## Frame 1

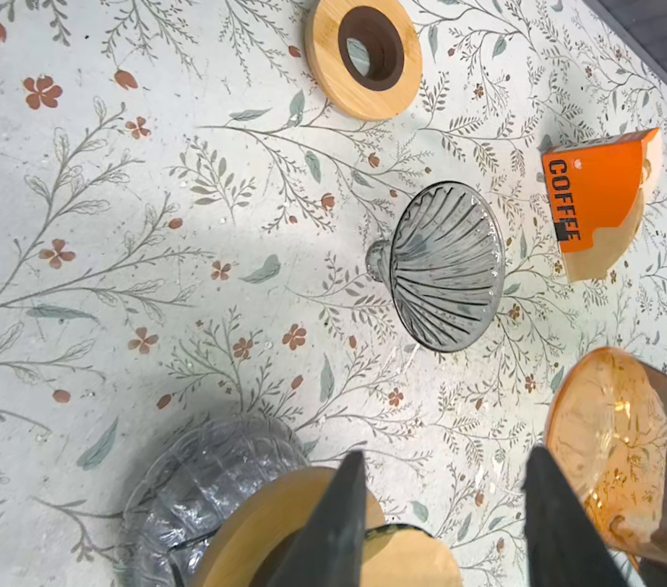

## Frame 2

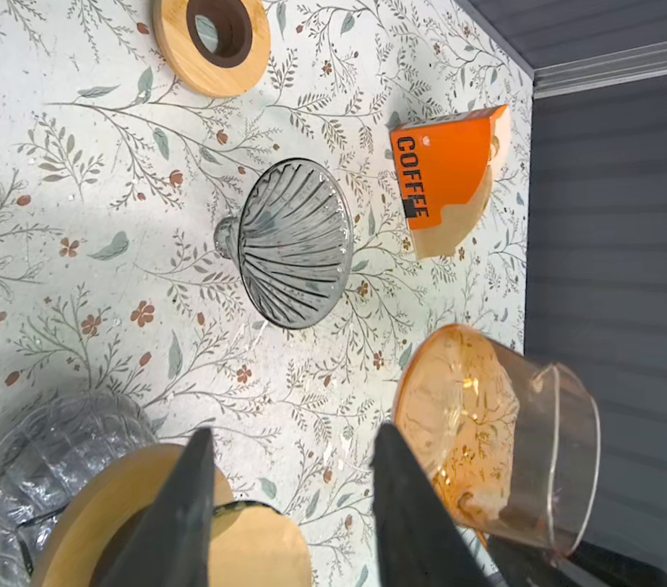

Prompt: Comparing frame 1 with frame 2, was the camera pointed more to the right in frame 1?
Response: No

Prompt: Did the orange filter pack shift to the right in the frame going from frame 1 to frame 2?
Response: No

